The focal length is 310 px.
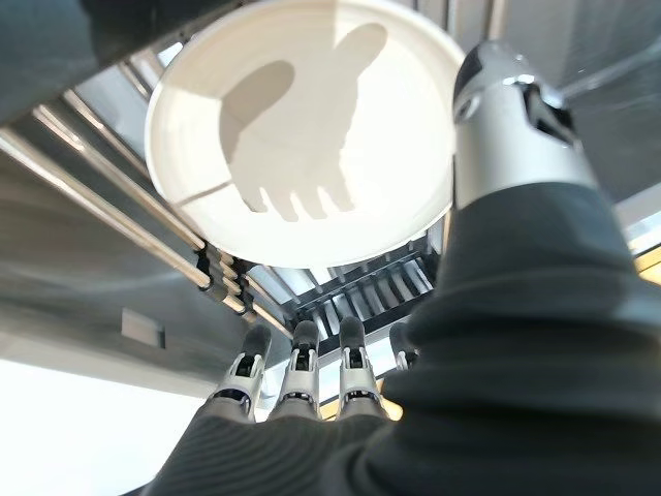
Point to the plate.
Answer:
(298, 134)

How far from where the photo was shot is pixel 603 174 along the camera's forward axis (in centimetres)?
38.5

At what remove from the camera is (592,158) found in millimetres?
397
